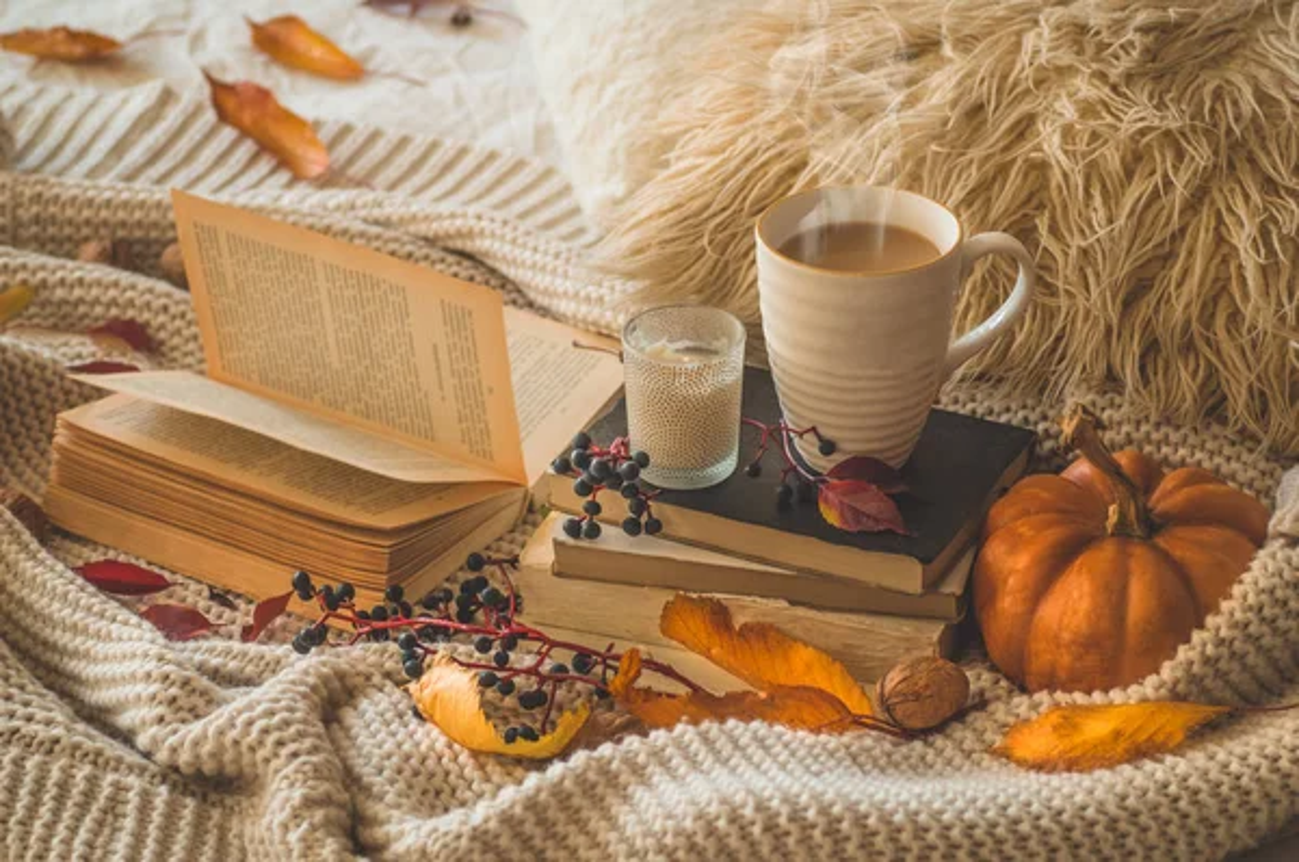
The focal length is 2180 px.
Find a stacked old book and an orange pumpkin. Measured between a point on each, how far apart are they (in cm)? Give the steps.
Stacked old book: pixel (789, 551), depth ≈ 86.3 cm
Orange pumpkin: pixel (1107, 566), depth ≈ 82.8 cm
Offset across the image ≈ 11.9 cm
Depth offset = 86.3 - 82.8 = 3.5 cm
Total distance = √(offset across the image² + depth offset²) = √(11.9² + 3.5²) = 12.4 cm
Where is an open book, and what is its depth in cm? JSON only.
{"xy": [323, 414], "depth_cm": 100.6}
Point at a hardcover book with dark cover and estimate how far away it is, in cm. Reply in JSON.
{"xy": [802, 529], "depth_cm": 85.7}
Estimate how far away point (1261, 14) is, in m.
0.916
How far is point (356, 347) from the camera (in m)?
0.980
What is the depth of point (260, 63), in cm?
130.3
